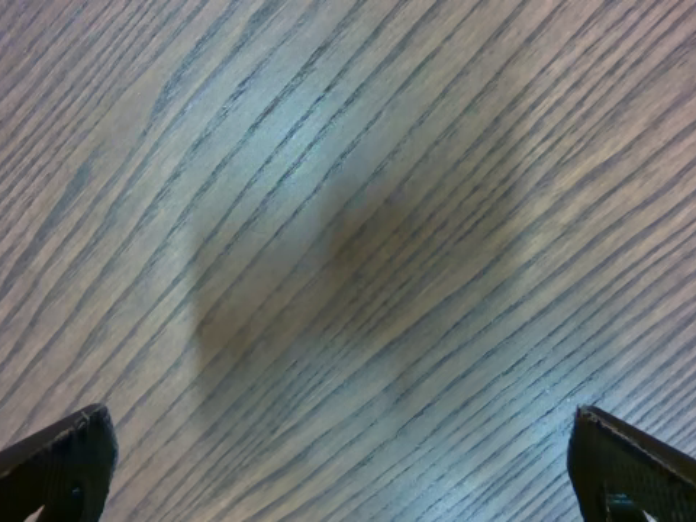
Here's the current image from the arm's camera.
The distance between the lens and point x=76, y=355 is seventeen centimetres.
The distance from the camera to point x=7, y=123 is sixteen centimetres.
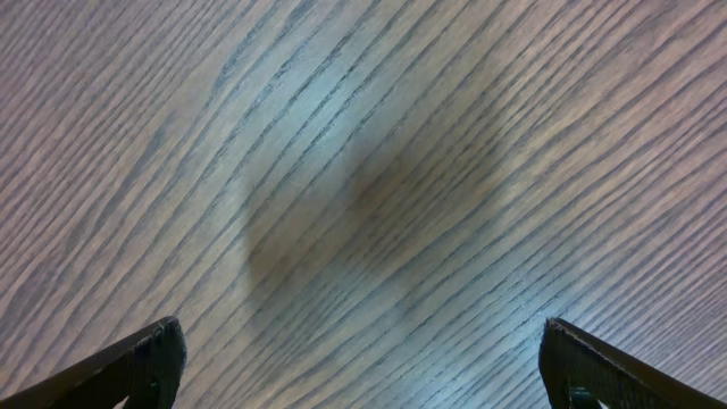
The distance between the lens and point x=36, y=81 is sixteen centimetres.
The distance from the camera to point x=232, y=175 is seventeen centimetres.
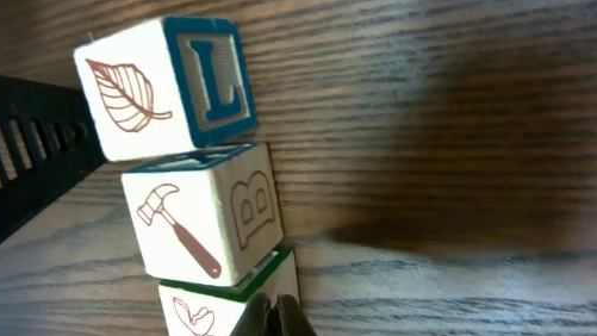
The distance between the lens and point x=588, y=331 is nine centimetres.
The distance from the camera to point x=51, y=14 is thirteen centimetres.
